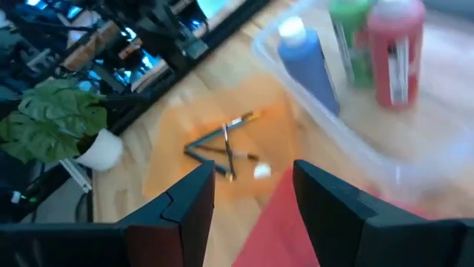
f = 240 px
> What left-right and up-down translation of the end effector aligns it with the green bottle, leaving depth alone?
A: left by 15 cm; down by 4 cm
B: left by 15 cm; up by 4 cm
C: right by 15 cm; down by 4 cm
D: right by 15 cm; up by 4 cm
D
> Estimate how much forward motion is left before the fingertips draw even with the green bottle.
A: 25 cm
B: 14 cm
A
